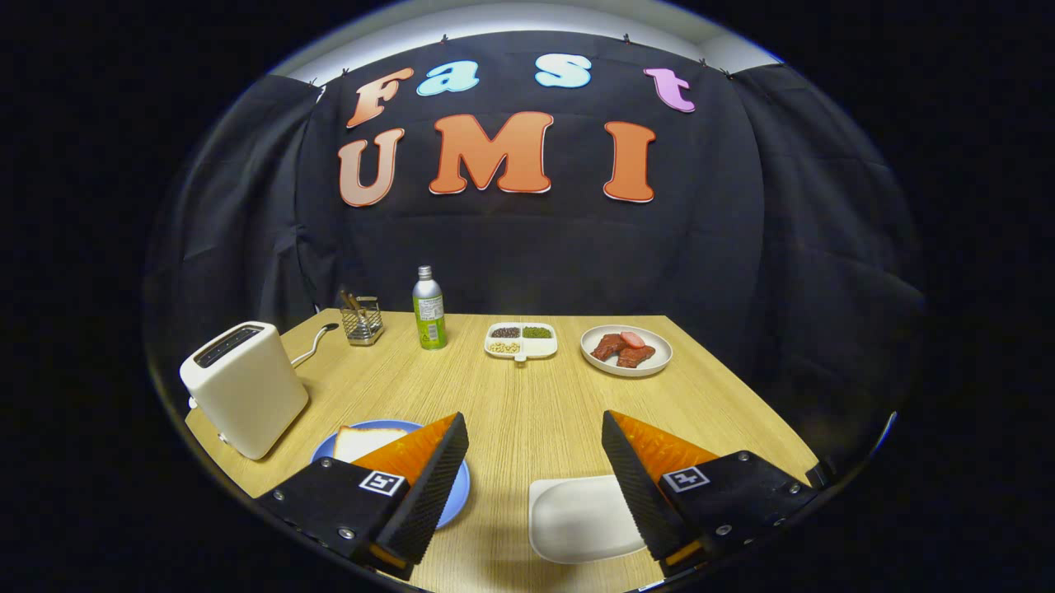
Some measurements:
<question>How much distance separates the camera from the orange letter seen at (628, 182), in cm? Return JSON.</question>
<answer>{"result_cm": 67.9}</answer>
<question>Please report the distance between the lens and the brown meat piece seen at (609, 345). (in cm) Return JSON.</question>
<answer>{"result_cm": 55.7}</answer>
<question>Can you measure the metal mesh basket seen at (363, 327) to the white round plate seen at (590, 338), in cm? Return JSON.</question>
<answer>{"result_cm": 53.7}</answer>
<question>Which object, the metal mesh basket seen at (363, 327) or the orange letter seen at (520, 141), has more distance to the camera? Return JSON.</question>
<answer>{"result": "orange letter"}</answer>
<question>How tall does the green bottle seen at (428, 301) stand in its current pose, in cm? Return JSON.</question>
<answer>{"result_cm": 18.5}</answer>
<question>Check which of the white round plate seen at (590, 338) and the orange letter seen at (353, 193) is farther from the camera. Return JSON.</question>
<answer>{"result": "orange letter"}</answer>
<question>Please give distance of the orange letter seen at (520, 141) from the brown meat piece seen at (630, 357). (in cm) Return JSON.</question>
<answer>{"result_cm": 72.3}</answer>
